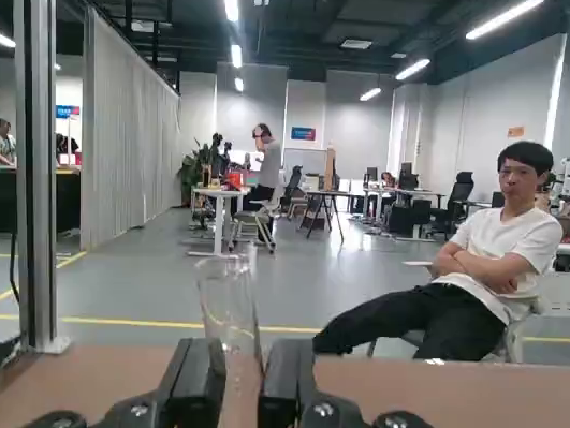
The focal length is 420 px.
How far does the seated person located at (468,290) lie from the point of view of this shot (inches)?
62.3
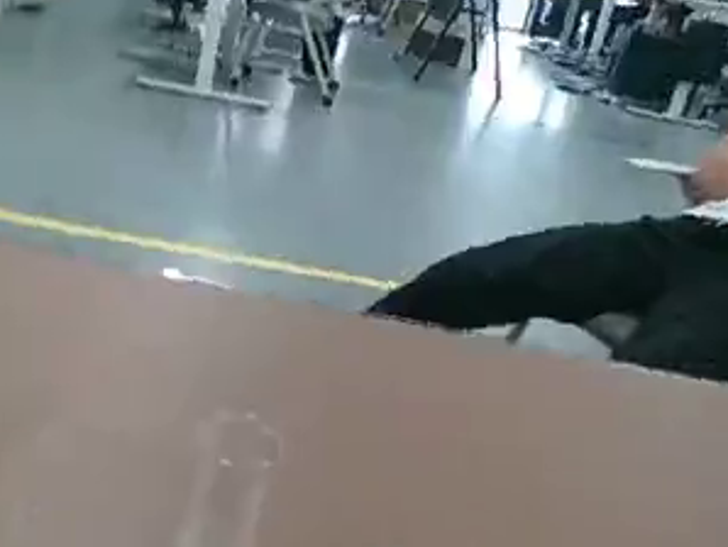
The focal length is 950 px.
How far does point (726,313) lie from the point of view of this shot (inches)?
60.4
